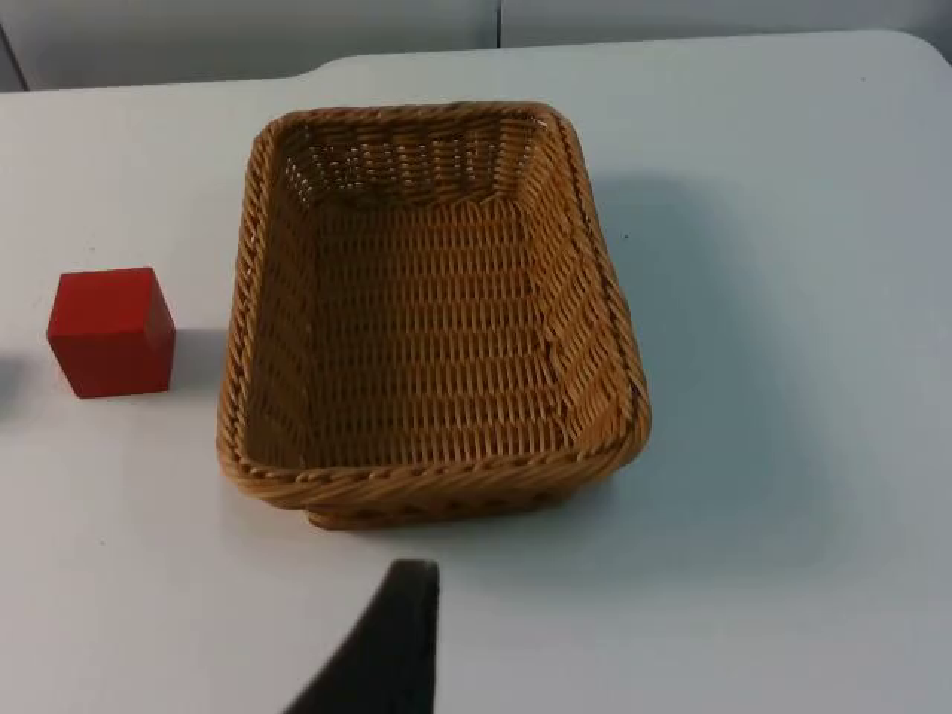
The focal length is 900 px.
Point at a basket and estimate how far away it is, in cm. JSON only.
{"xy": [424, 305], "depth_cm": 55.6}
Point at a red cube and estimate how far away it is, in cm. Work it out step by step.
Location: (112, 332)
Opposite edges: (106, 271), (116, 396)
Span in pixels = sqrt((116 - 106)^2 + (396 - 271)^2) = 125 px
Physical span: about 6.9 cm
Depth = focal length * physical span / span in pixels = 900 * 6.9 / 125 = 49.7 cm
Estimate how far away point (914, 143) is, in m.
0.672
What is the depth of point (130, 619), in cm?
42.5
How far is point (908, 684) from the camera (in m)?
0.403
